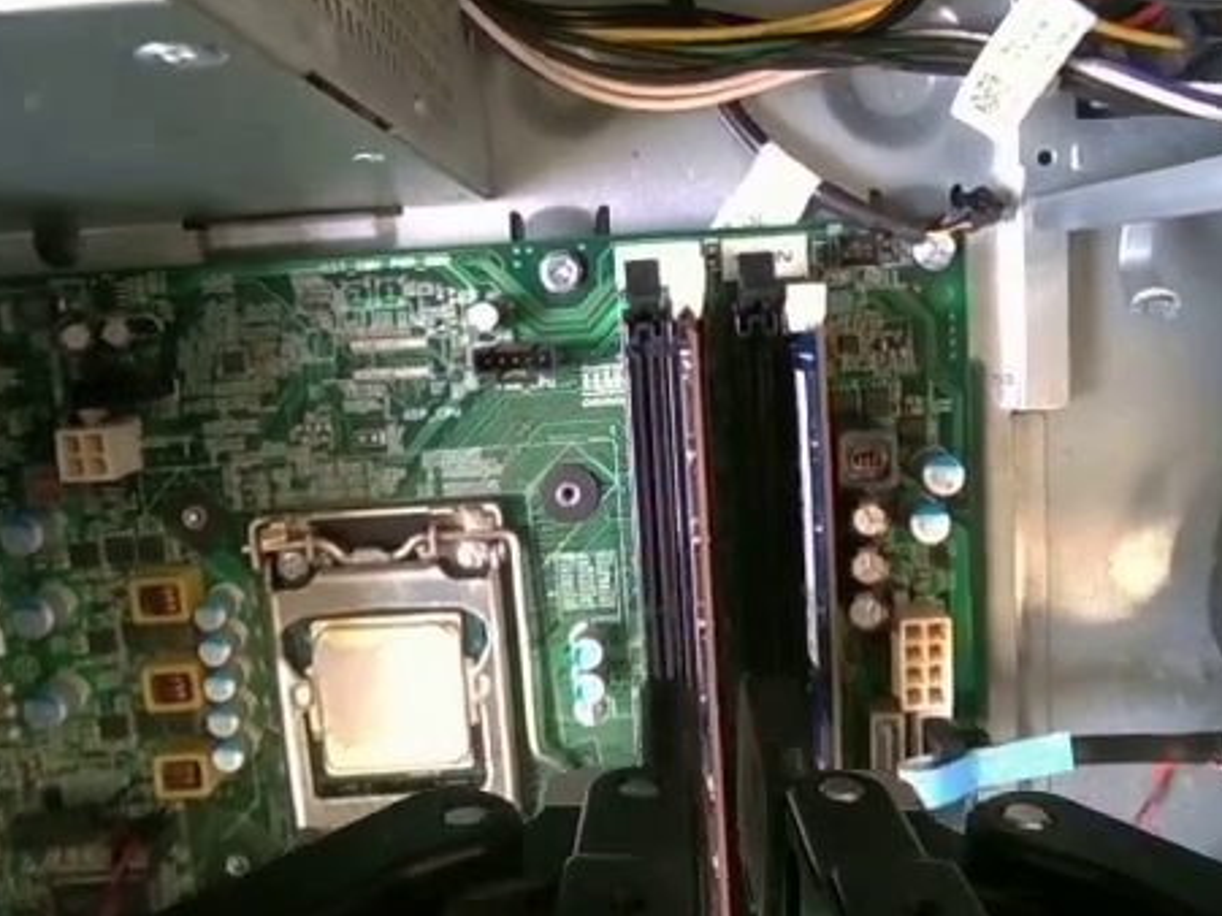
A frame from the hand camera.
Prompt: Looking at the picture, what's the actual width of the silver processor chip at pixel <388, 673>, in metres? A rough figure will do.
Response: 0.03 meters

